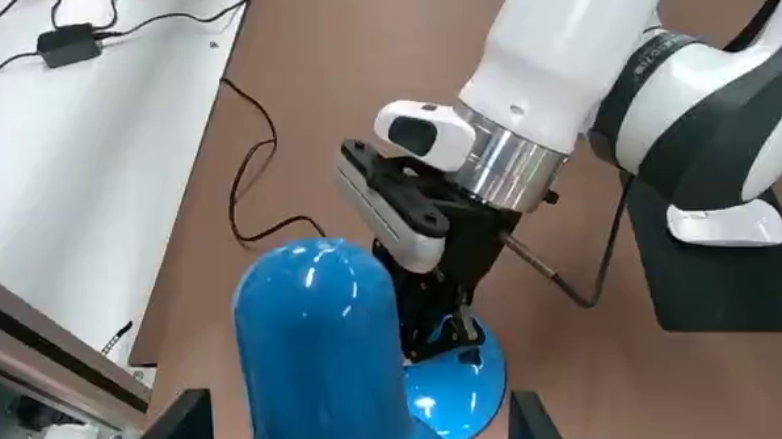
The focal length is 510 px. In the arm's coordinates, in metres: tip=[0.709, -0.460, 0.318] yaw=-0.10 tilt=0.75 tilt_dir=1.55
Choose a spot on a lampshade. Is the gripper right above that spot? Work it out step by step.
Lampshade: pixel (361, 430)
Where the gripper would land: (363, 398)
Offset right in the image ≈ 0.004 m
Offset up in the image ≈ -0.016 m
Image right, in the arm's axes = (cos(yaw), sin(yaw)) = (cos(-0.10), sin(-0.10)) = (0.995, -0.100)
Image up, in the arm's axes = (-sin(yaw), cos(yaw)) = (0.100, 0.995)
Move = offset right × image right + offset up × image up = 0.004 × (0.995, -0.100) + (-0.016) × (0.100, 0.995) = (0.002, -0.016) m
Target = tip + move = (0.709, -0.460) + (0.002, -0.016) = (0.711, -0.476) m
Distance to move = √(0.002² + (-0.016)²) = 0.016 m
Lined up (within 0.02 m)? 0.016 < 0.02, so yes
